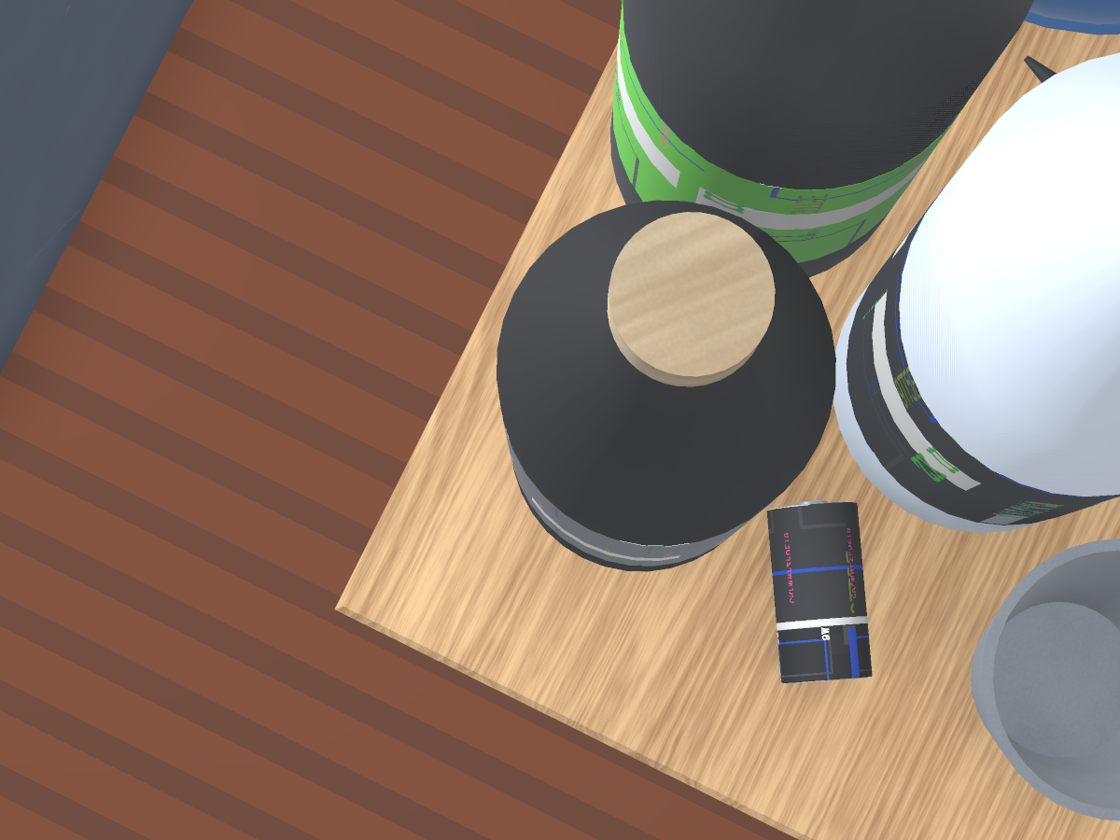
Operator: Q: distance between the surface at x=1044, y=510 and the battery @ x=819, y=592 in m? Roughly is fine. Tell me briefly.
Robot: 0.10 metres
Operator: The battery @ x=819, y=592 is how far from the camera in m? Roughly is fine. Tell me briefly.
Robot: Close to 0.75 metres.
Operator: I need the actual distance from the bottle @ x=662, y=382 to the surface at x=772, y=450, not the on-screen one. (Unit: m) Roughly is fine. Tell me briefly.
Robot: Straight line: 0.08 metres.
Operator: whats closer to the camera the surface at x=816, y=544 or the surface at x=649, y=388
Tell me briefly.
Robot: The surface at x=649, y=388, it seems.
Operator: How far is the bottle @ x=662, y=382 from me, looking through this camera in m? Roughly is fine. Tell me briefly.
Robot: Depth: 0.50 metres.
